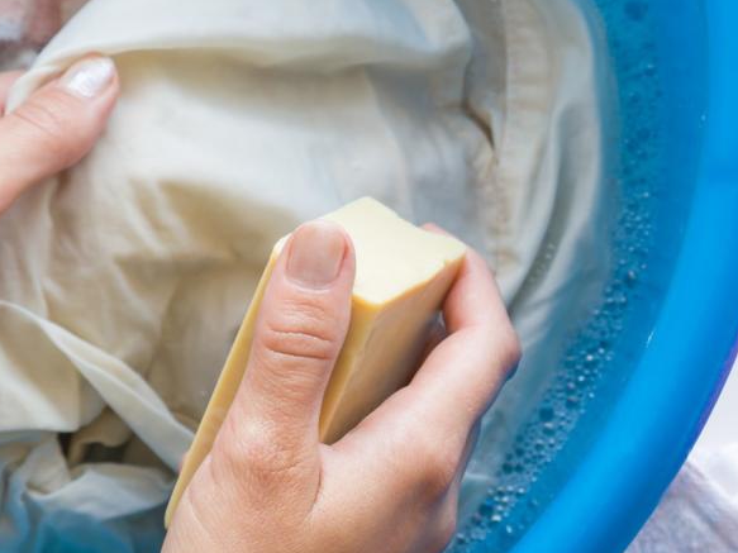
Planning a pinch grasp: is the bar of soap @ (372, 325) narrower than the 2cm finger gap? no
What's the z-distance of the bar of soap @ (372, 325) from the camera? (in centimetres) approx. 49.8cm
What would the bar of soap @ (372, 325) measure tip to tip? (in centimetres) approx. 10.3cm
